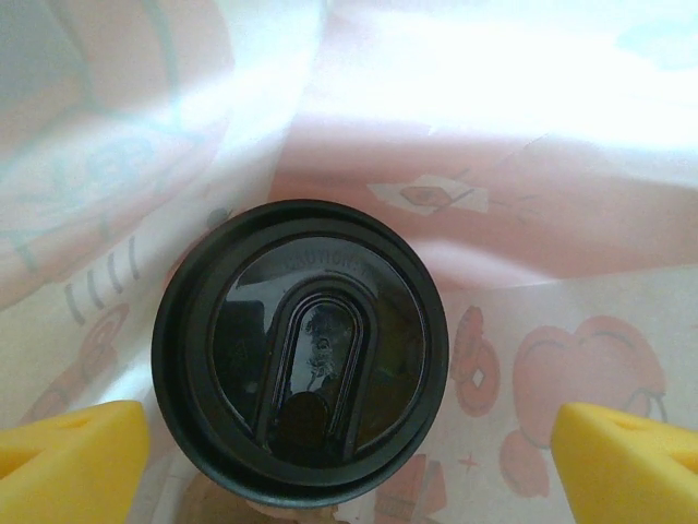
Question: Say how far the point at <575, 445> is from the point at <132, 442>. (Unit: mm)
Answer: 90

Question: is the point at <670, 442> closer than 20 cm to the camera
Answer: yes

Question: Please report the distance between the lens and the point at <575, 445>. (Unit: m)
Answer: 0.085

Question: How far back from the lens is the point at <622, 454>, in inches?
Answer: 2.8

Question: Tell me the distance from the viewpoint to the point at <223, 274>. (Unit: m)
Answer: 0.128

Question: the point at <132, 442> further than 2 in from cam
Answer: yes

